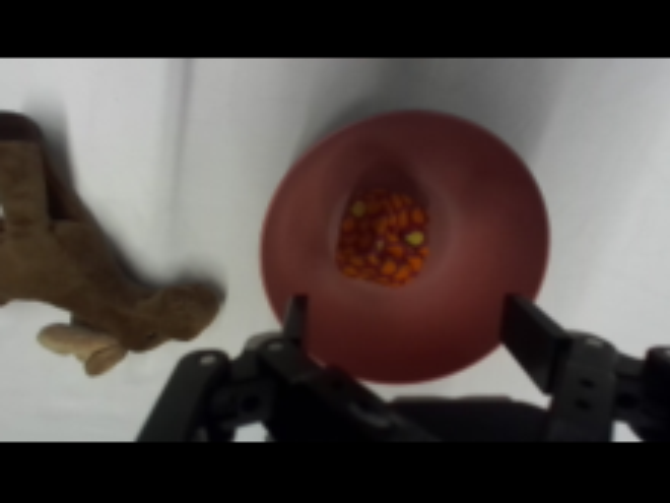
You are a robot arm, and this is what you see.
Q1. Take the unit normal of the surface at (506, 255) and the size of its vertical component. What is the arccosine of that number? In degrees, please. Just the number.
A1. 62

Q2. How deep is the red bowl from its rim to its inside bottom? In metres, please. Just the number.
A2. 0.05

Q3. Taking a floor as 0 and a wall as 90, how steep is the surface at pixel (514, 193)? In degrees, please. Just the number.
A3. 63

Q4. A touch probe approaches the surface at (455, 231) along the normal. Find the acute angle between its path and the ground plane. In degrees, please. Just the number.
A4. 67

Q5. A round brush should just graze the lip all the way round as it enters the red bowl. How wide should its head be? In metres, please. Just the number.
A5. 0.16

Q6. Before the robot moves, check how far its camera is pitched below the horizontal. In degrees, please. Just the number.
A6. 74

